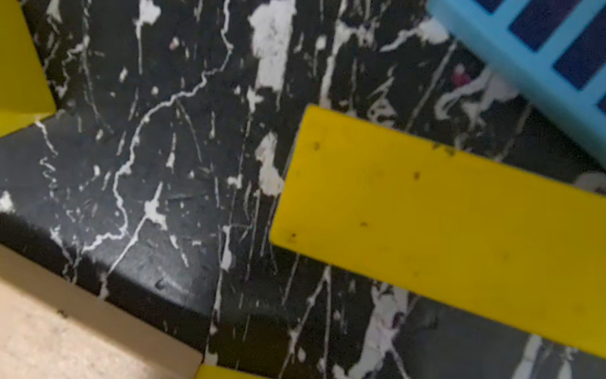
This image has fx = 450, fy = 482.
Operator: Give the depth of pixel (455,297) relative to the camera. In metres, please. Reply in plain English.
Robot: Seen from the camera, pixel (455,297) lies at a depth of 0.100m.
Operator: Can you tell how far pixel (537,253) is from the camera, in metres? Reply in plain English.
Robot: The distance from the camera to pixel (537,253) is 0.098m.
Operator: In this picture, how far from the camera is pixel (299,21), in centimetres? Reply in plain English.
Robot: Along the camera's viewing axis, pixel (299,21) is 10.6cm out.
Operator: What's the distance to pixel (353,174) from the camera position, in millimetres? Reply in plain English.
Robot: In camera coordinates, pixel (353,174) has a depth of 96mm.
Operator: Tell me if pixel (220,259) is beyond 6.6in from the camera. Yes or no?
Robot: No.
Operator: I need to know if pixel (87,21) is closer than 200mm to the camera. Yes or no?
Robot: Yes.
